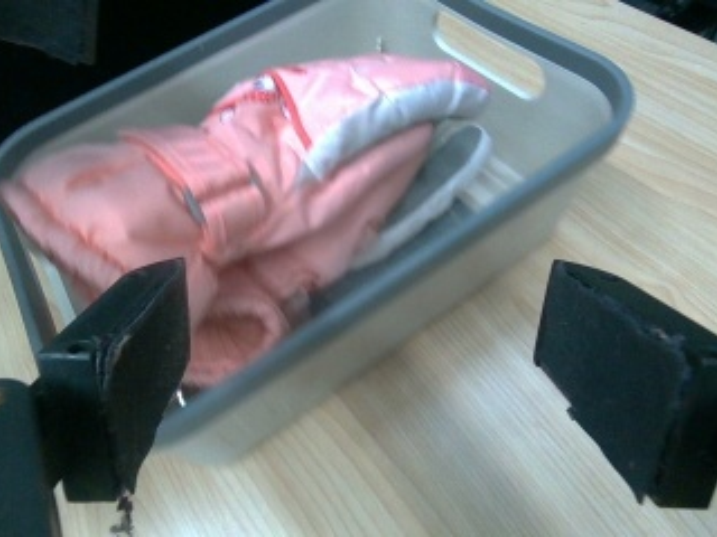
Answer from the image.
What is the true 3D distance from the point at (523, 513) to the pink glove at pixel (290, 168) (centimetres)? 17.2 cm
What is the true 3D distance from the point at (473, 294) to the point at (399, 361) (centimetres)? 5.6 cm
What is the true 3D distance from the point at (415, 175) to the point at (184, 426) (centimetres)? 14.0 cm
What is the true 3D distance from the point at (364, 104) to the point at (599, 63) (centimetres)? 11.6 cm
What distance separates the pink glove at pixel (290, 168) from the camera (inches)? 6.8 in
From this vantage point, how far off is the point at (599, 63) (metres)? 0.226 m
